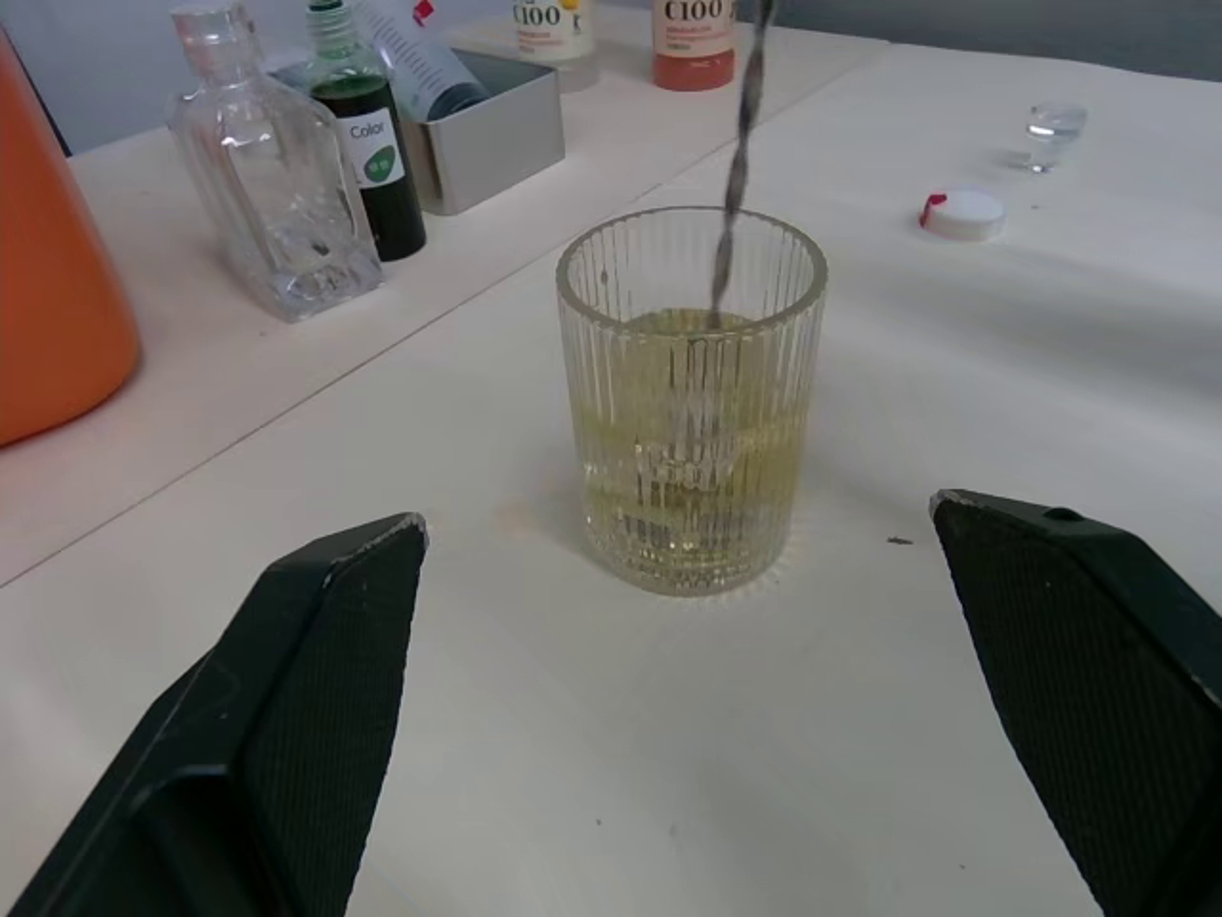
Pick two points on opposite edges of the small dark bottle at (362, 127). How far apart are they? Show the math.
True size ≈ 3.0 cm
Opposite edges: (341, 136), (398, 112)
Size in the image = √((398 − 341)² + (136 − 112)²) = 62 px
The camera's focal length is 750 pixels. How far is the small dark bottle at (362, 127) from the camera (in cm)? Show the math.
Distance from the camera = focal length × true size / size in the image = 750 × 3.0 / 62 = 36.3 cm
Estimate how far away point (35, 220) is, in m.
0.274
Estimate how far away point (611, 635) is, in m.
0.223
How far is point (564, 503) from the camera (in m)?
0.264
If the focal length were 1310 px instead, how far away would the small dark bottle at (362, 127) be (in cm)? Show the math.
Distance from the camera = focal length × true size / size in the image = 1310 × 3.0 / 62 = 63.4 cm
